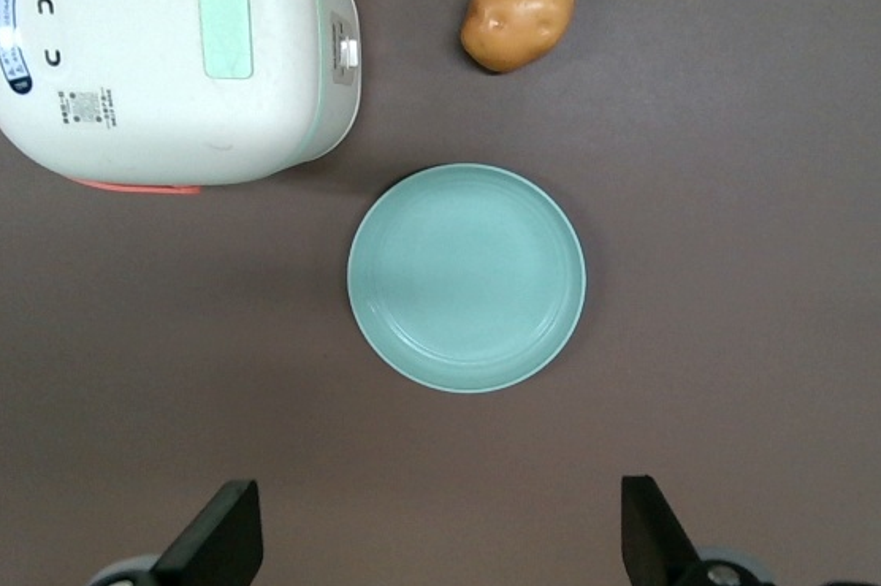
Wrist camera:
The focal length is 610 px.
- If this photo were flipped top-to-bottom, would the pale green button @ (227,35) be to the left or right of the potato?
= left
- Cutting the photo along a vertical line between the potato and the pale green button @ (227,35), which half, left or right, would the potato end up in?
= right
